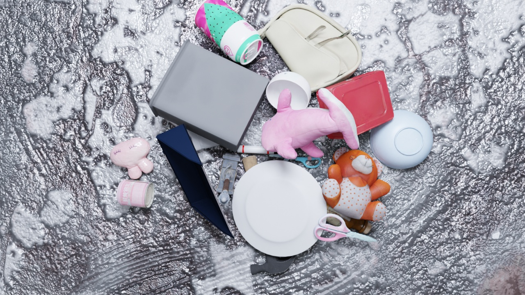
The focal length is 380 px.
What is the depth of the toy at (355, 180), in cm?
89.5
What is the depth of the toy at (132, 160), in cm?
97.6
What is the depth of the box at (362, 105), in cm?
87.9
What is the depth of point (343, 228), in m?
0.897
